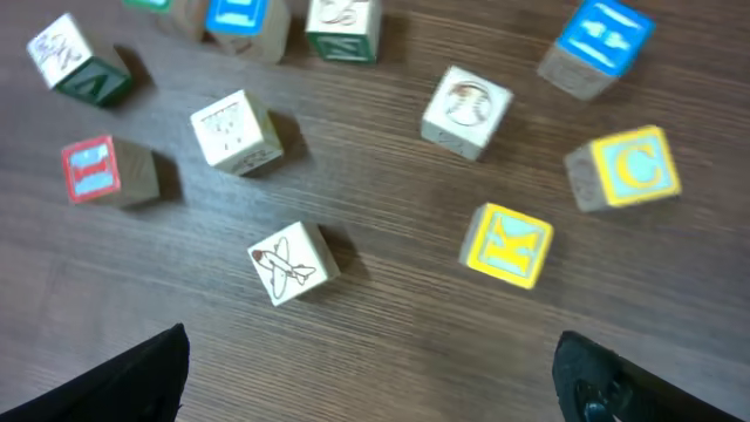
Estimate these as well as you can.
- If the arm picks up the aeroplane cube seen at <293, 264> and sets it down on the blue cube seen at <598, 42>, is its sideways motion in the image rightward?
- Yes
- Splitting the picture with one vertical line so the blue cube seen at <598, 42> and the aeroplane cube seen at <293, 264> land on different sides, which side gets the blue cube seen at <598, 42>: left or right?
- Right
